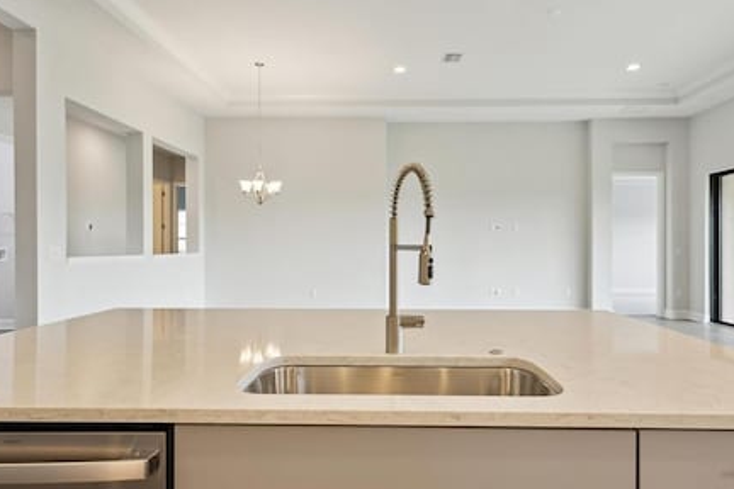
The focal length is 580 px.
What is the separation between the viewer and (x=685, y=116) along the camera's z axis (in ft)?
26.1

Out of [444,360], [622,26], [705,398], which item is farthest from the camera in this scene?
[622,26]

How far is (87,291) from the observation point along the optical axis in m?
5.04

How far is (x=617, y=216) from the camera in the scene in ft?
37.8

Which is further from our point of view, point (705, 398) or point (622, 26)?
point (622, 26)

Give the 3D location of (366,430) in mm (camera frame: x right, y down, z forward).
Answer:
(-1, 310, 959)

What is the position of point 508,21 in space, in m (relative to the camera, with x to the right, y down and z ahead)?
(1.19, -1.87, 4.85)

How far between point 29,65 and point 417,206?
17.6 feet

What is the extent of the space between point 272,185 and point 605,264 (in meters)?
4.75

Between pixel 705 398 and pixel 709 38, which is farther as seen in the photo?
pixel 709 38

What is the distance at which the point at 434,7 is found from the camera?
4597 millimetres

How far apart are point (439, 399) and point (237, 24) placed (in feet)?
15.5

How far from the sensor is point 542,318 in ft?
6.92

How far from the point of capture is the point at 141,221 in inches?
246

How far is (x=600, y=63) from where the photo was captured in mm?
6009

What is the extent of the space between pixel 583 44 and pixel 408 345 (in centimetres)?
483

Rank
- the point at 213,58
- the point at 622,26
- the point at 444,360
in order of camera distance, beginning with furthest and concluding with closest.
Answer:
the point at 213,58
the point at 622,26
the point at 444,360

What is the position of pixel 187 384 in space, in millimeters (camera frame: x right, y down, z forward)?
(-342, 269, 1115)

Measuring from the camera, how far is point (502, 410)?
943mm

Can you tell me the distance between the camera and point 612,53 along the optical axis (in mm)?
5689

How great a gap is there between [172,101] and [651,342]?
21.9 feet

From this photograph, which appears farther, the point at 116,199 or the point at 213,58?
the point at 116,199

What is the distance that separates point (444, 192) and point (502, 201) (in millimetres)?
862
